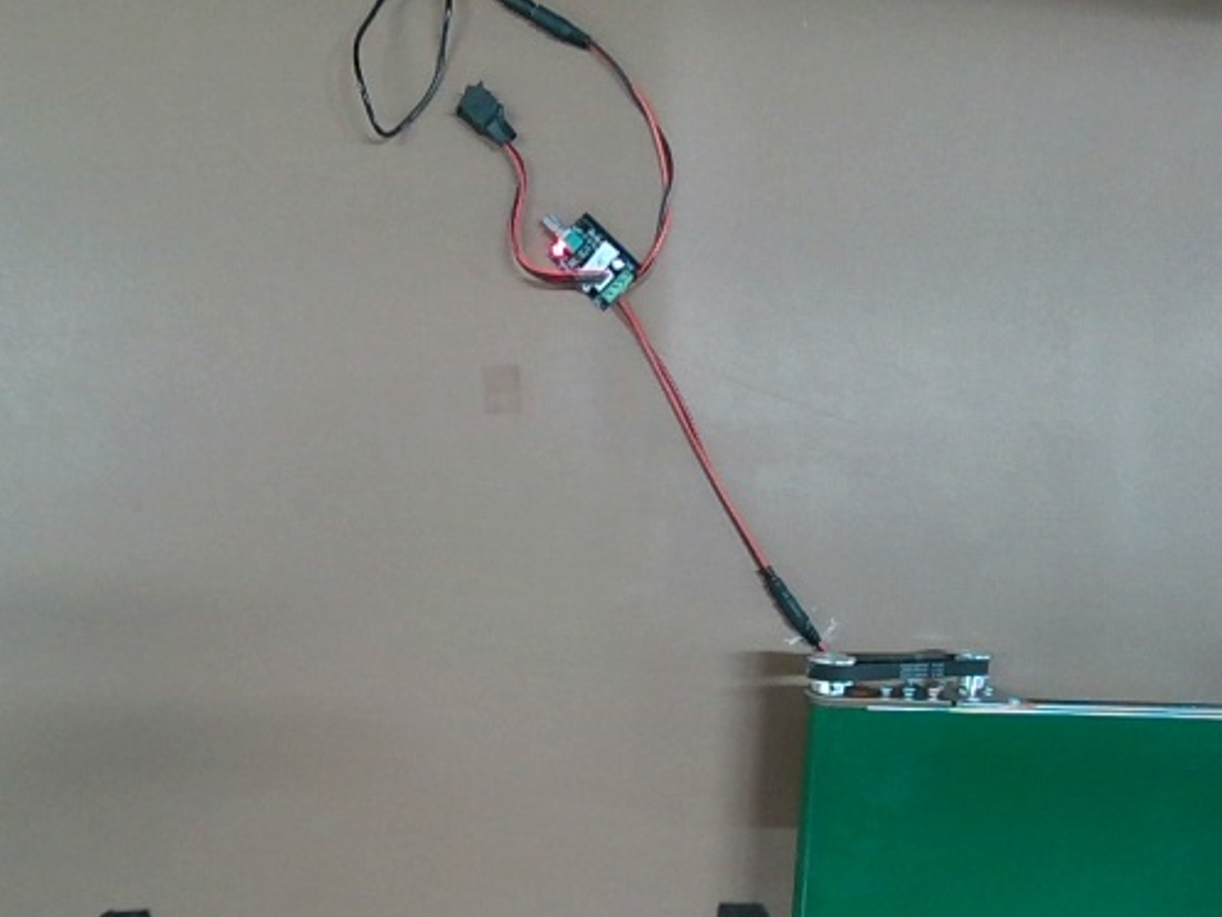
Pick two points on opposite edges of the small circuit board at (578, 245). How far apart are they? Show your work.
Real size ≈ 6.4 cm
Edge pixels: (550, 217), (625, 292)
Size in pixels = √((625 − 550)² + (292 − 217)²) = 106 px
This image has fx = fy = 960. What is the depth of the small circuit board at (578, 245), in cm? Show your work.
Distance = focal length × real size ÷ size in pixels = 960 × 6.4 ÷ 106 = 58.0 cm
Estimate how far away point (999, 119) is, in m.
0.580
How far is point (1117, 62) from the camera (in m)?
0.579
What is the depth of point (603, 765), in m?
0.618
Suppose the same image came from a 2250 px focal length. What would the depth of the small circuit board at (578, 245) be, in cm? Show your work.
Distance = focal length × real size ÷ size in pixels = 2250 × 6.4 ÷ 106 = 135.8 cm
